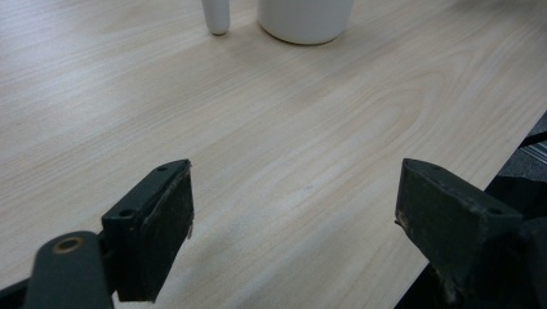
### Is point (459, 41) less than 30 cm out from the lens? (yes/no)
yes

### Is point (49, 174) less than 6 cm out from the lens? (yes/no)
no

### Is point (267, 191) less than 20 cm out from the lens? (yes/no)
yes

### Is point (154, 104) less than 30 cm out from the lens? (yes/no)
yes

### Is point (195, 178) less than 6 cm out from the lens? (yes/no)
no

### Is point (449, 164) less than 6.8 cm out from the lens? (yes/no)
no

